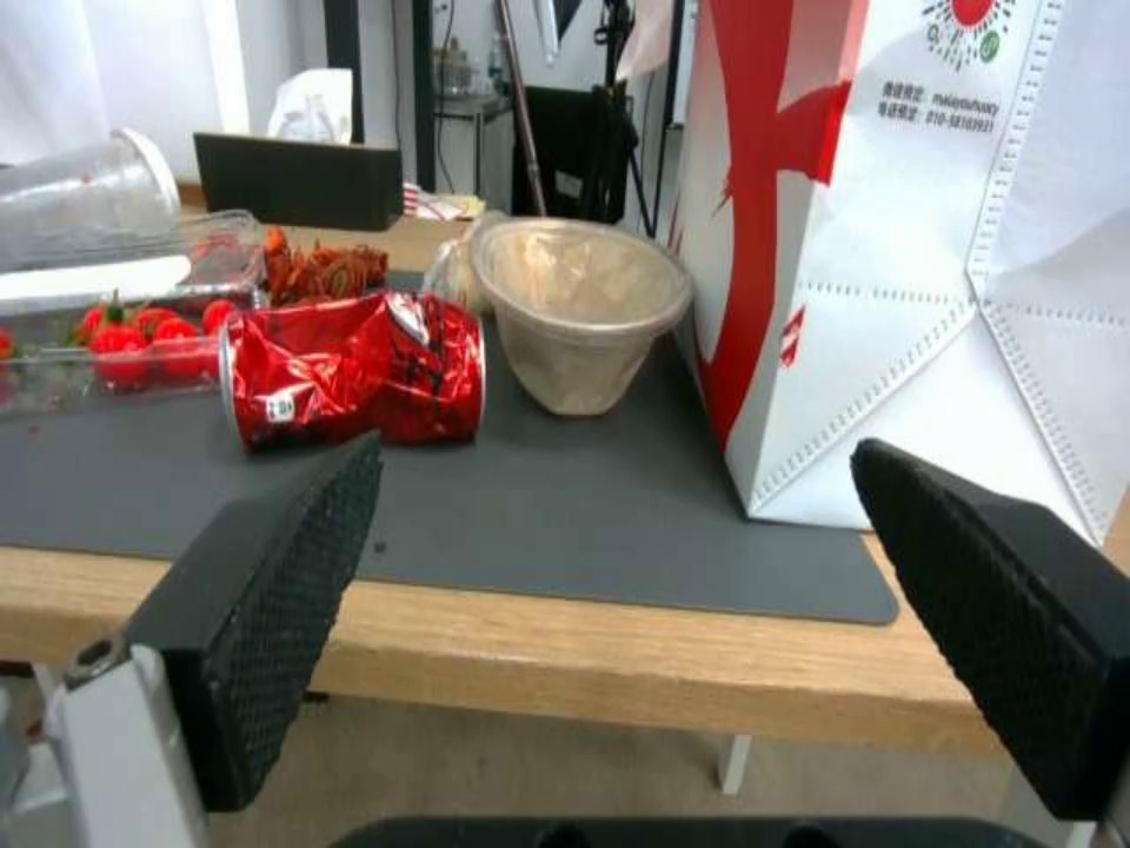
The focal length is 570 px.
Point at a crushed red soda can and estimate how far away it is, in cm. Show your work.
Location: (390, 363)
Edge pixels: (220, 373), (483, 363)
Span in the image = √((483 - 220)² + (373 - 363)²) = 263 px
Actual span ≈ 13.3 cm
Distance = focal length · actual span / span in the image = 570 · 13.3 / 263 = 28.8 cm
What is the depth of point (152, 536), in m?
0.256
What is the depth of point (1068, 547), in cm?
8.1
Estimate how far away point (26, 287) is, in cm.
41.2
